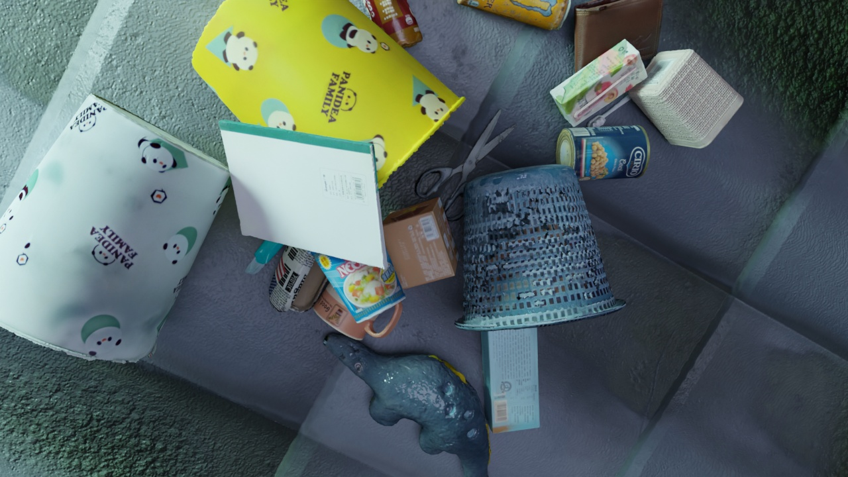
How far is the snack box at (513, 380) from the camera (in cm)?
91.7
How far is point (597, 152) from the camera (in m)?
0.826
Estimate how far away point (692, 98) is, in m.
0.804
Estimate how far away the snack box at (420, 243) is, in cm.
83.4
